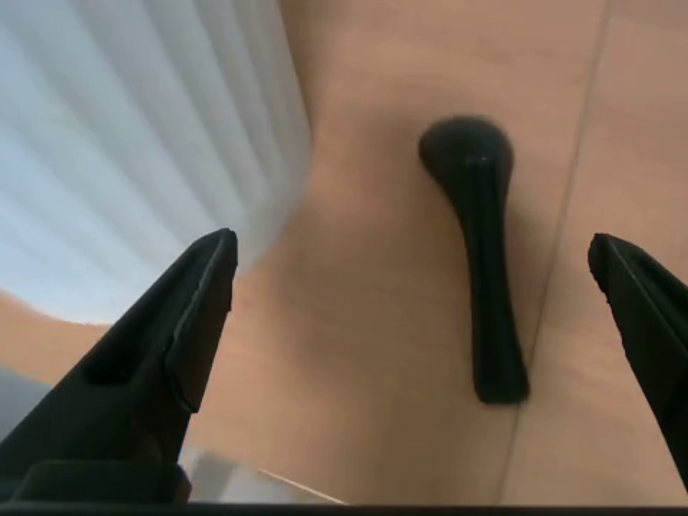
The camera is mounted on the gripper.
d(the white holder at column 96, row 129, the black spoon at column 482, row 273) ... 6.3 inches
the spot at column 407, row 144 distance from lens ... 10.4 inches
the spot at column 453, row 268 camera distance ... 9.2 inches
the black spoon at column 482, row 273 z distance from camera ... 8.4 inches
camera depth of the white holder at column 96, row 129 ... 4.8 inches
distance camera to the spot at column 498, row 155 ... 9.4 inches
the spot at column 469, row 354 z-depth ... 8.5 inches
